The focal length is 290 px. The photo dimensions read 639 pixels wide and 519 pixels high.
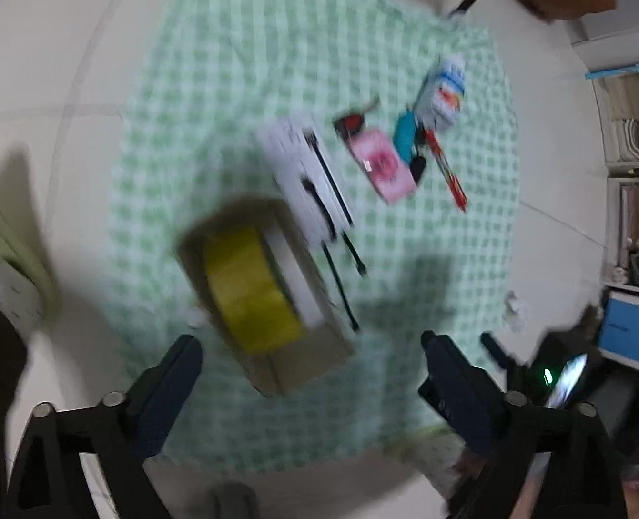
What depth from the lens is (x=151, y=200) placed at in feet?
0.808

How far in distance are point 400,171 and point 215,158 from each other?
7.68 inches

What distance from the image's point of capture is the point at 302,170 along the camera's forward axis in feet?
0.905

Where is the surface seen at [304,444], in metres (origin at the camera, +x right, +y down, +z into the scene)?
(-0.019, 0.248, 0.338)

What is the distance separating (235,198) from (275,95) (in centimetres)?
11.6

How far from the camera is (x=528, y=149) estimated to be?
0.419 metres

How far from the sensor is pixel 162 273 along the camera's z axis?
0.257 meters

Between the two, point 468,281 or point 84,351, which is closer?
point 84,351

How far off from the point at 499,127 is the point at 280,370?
46.3cm

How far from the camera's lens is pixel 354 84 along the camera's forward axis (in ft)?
0.959

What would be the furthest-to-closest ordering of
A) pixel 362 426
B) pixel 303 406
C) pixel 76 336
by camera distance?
1. pixel 362 426
2. pixel 303 406
3. pixel 76 336

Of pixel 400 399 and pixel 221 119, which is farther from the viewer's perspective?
pixel 400 399

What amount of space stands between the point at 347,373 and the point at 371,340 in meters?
0.051

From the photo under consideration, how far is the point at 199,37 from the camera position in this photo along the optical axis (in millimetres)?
227

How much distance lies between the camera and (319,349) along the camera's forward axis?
0.853ft

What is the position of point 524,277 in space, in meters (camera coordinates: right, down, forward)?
(0.388, 0.035, 0.455)

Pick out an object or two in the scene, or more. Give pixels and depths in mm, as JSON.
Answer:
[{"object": "green checked cloth", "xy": [267, 75], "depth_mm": 259}, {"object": "open cardboard box", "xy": [300, 361], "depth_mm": 252}, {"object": "yellow tape roll", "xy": [253, 290], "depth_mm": 192}]

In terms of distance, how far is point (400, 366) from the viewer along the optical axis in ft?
1.215
